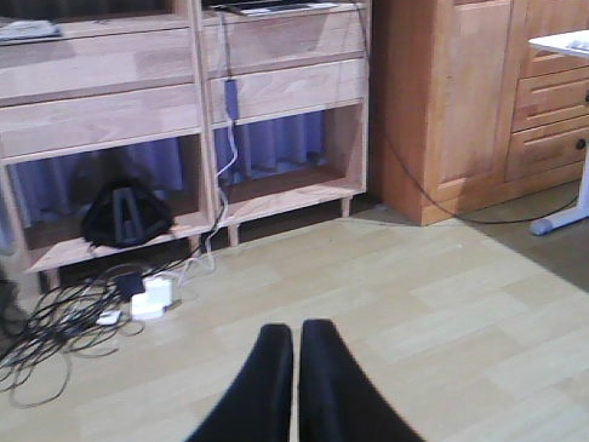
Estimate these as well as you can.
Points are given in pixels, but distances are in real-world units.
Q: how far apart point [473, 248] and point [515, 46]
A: 2.3 ft.
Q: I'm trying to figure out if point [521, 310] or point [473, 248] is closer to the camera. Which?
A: Point [521, 310].
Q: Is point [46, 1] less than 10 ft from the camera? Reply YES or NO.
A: YES.
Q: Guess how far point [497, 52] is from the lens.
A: 6.6 ft.
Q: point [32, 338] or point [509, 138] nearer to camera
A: Point [32, 338].
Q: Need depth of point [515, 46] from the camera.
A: 6.7 ft.
